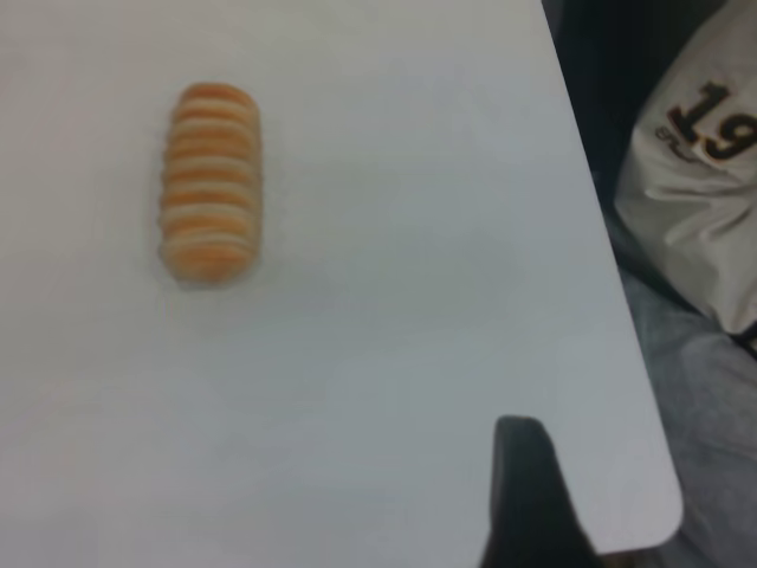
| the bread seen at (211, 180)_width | 6.3 centimeters. |
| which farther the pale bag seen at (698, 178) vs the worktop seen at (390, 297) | The pale bag. |
